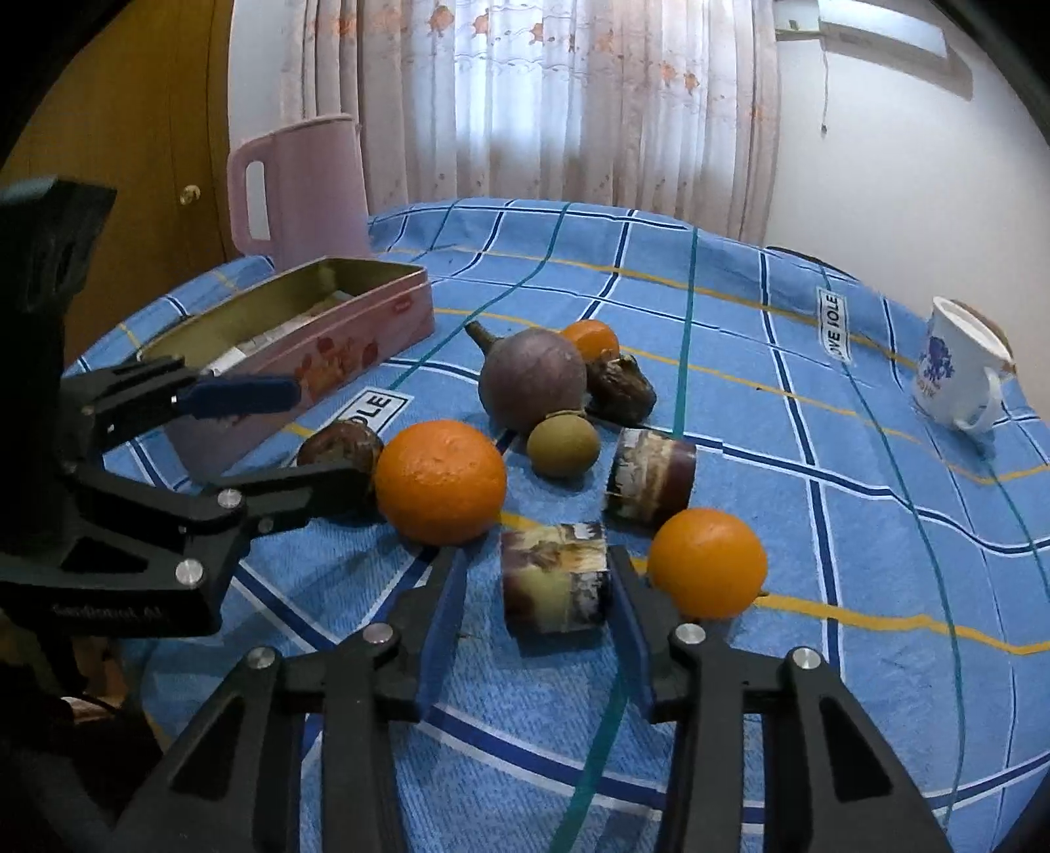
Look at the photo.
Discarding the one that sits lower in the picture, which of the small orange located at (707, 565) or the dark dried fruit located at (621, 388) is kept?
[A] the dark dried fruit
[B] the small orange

A

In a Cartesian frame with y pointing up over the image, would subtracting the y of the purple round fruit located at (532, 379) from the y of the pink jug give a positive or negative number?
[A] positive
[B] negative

A

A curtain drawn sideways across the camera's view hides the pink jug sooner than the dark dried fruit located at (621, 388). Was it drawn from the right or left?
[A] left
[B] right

A

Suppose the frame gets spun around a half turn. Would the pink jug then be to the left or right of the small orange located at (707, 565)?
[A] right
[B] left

A

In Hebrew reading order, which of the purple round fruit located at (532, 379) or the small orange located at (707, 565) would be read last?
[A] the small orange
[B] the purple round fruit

B

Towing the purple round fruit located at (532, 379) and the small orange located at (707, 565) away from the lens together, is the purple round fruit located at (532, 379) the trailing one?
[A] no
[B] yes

A

